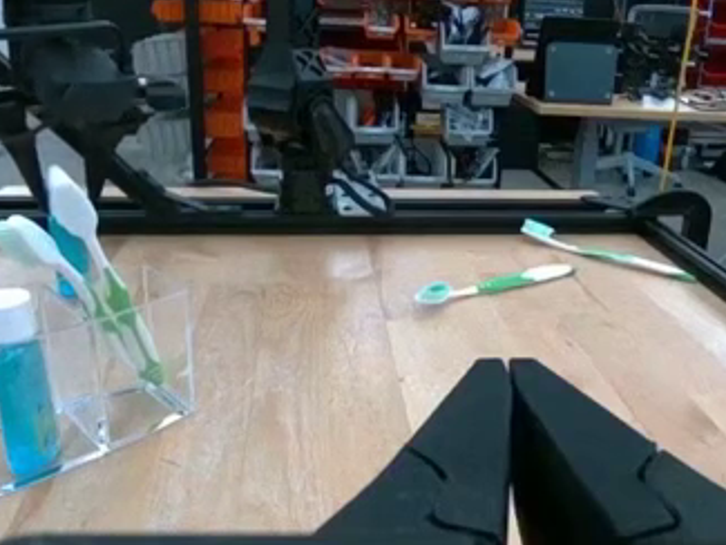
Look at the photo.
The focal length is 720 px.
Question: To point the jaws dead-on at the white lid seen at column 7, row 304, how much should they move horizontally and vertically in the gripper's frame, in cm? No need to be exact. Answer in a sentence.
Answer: You'd move 21 centimetres left and 8 centimetres down.

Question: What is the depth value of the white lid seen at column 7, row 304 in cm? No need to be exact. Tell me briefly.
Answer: 33 centimetres, roughly.

